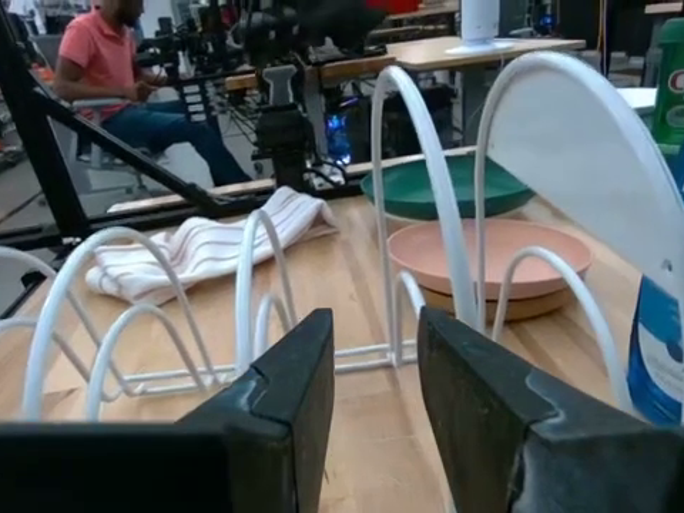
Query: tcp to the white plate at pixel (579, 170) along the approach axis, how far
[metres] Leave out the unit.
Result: 0.072
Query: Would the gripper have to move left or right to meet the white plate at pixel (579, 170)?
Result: right
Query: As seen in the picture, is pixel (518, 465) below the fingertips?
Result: yes
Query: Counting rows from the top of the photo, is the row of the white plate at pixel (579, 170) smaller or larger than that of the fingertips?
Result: smaller
